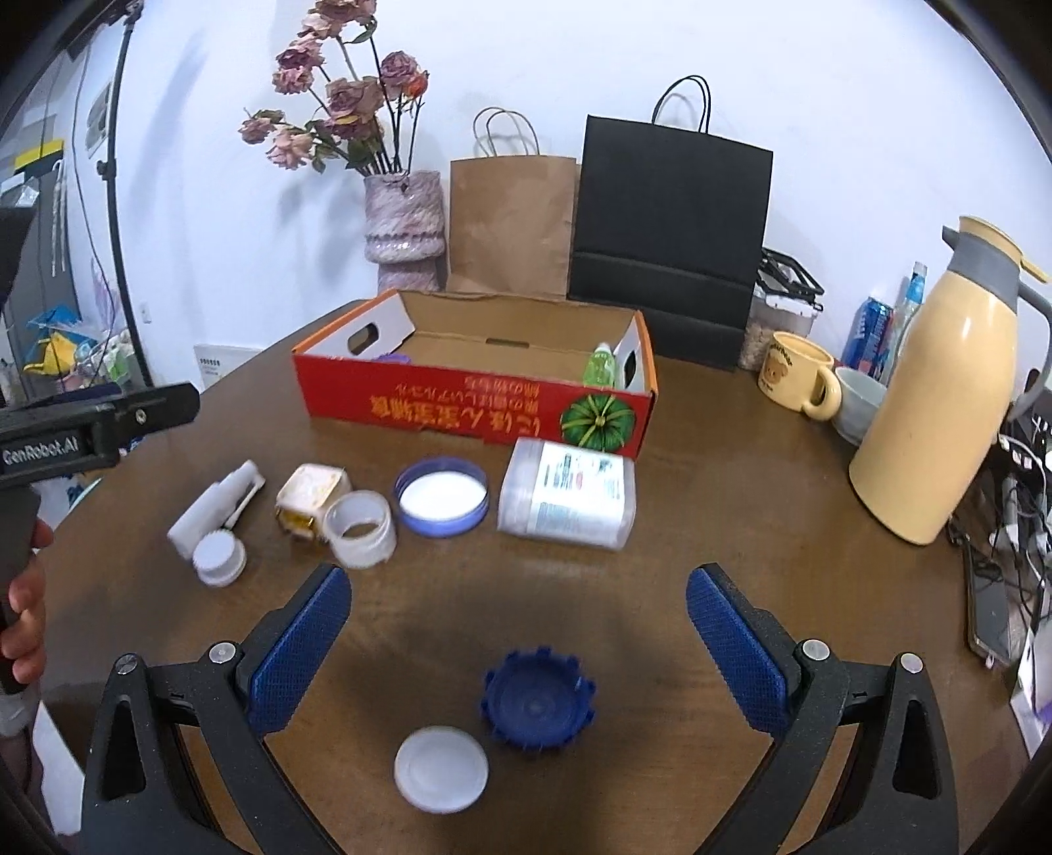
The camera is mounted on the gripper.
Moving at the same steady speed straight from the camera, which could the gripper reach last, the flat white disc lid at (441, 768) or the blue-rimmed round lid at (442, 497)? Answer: The blue-rimmed round lid.
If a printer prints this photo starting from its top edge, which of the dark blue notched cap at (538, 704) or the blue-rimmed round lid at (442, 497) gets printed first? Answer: The blue-rimmed round lid.
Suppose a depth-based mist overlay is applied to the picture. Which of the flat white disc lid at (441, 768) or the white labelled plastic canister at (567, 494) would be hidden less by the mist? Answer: The flat white disc lid.
